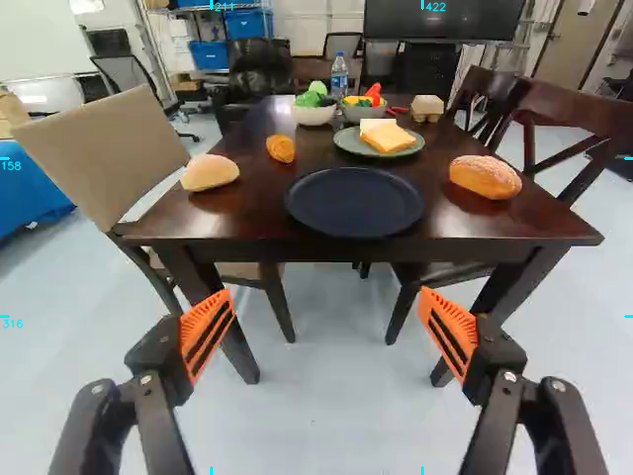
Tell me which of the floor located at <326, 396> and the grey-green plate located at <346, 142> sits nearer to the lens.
The grey-green plate
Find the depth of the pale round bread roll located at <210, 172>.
46.5 cm
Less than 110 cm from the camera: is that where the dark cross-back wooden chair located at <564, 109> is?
Yes
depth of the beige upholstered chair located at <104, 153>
64.2 cm
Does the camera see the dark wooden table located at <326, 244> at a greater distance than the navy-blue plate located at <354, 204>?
No
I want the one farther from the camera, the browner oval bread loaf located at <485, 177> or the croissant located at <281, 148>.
The croissant
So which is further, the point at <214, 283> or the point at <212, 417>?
The point at <212, 417>
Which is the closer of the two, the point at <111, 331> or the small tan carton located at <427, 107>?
The small tan carton located at <427, 107>
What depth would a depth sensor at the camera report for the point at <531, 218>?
41.4 cm
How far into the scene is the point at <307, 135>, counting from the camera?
75.9 cm
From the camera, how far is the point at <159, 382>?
10.4 cm
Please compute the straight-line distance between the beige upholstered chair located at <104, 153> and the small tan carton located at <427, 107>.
101.2 cm
